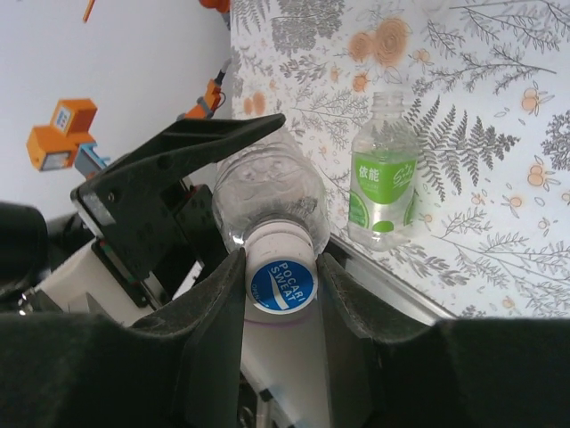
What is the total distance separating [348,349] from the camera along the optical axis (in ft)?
0.26

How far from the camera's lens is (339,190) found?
476 millimetres

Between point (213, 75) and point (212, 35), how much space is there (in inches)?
2.89

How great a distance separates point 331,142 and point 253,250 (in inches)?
13.83

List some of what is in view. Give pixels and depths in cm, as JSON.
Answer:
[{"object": "green-labelled bottle", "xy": [385, 177], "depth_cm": 33.8}]

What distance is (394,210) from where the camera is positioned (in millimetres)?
354

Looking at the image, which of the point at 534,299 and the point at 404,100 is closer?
the point at 534,299

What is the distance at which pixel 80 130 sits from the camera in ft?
1.99

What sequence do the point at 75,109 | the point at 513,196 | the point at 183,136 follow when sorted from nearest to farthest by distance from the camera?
1. the point at 183,136
2. the point at 513,196
3. the point at 75,109

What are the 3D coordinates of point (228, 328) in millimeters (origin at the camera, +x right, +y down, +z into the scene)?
(-17, 33, 101)

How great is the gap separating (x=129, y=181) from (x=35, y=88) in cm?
51.8

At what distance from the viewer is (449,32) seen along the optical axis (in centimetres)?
30.8

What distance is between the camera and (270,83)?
556mm

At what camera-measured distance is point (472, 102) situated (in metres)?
0.30

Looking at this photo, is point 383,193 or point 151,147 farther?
point 383,193

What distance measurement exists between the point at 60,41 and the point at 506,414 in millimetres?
696

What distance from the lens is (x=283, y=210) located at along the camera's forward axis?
0.16 meters

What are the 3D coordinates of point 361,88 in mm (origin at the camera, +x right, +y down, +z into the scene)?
(86, -144, 406)
